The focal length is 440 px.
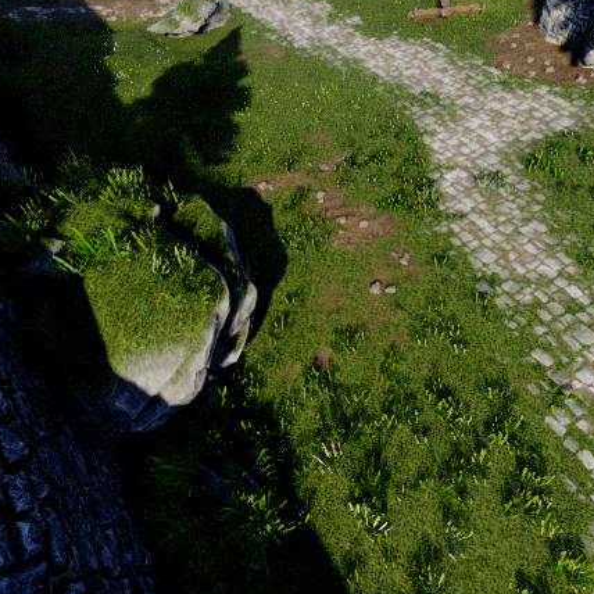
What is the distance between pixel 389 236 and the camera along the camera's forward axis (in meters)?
12.6

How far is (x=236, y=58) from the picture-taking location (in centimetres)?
1980

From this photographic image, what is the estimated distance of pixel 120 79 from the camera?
16.4 meters

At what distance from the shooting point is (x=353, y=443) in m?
9.27

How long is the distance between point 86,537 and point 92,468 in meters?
1.61

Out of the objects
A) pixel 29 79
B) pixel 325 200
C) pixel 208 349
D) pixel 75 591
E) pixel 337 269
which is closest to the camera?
pixel 75 591

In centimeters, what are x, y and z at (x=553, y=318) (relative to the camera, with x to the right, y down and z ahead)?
(558, 48, 1063)

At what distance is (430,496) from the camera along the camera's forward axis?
8592 mm

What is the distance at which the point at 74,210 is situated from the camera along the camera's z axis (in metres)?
8.84

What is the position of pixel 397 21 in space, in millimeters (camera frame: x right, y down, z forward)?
(4262, -12079, 20150)

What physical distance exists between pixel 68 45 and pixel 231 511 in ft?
74.9

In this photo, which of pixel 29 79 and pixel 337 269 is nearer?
pixel 337 269

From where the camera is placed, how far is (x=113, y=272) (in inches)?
313

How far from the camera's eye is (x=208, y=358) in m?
7.75

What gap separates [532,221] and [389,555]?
9.01 meters

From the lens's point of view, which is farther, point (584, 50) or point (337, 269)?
point (584, 50)

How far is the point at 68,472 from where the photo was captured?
6600 millimetres

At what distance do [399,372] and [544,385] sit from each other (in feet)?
9.21

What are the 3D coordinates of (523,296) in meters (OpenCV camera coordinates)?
(5.17, -0.02, 11.05)

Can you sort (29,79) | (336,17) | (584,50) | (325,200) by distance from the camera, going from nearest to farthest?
(325,200) < (584,50) < (29,79) < (336,17)

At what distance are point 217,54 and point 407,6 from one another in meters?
8.86

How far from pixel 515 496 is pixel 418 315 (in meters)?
4.15
